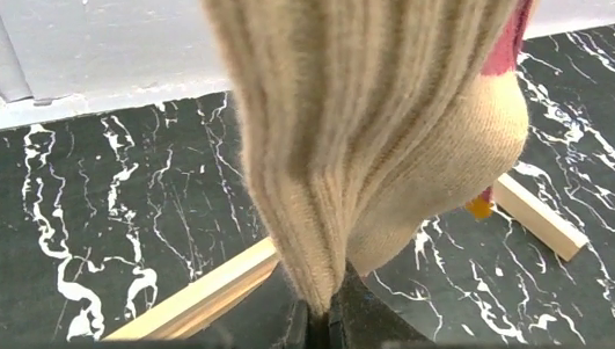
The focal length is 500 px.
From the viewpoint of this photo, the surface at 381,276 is 37 cm away.
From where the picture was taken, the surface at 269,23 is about 6 cm away.
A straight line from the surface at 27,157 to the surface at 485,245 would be 38 cm long.
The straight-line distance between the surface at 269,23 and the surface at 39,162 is 41 cm.
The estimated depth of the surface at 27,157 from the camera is 42 cm.
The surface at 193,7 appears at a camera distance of 44 cm.
